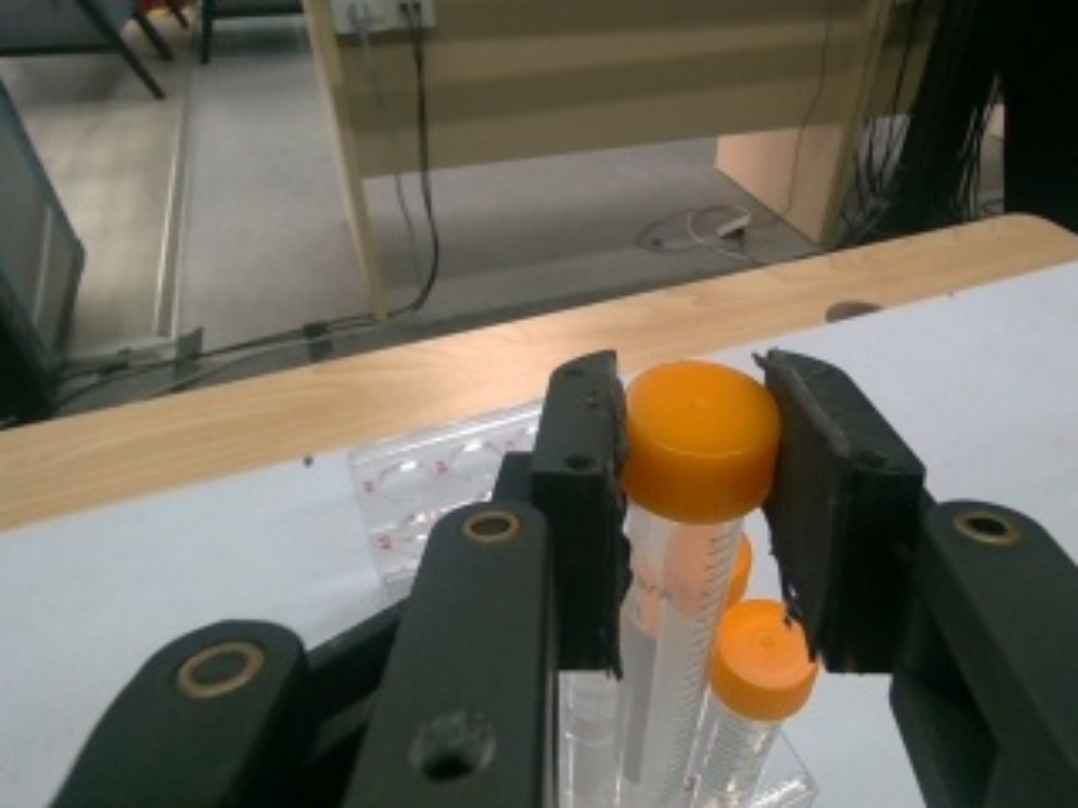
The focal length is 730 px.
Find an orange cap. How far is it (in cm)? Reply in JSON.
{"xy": [702, 415], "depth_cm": 9.9}
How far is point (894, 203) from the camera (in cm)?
150.6
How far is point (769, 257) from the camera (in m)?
1.898
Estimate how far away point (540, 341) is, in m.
0.453
